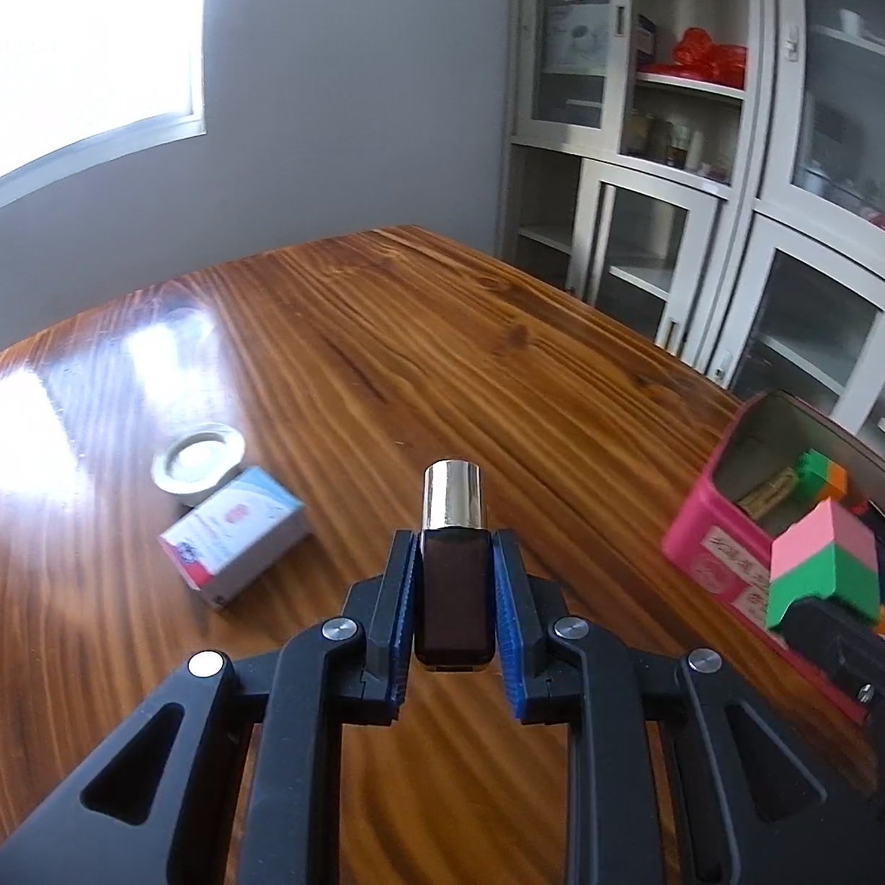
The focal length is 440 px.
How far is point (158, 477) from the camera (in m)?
0.235
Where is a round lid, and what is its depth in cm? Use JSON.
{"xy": [199, 458], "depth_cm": 25.5}
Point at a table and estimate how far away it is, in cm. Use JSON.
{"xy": [385, 352], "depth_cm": 39.5}
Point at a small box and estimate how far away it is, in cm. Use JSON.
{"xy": [237, 536], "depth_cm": 20.5}
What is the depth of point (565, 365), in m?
0.392
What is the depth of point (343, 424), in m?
0.317
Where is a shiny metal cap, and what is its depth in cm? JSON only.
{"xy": [453, 494], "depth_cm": 12.4}
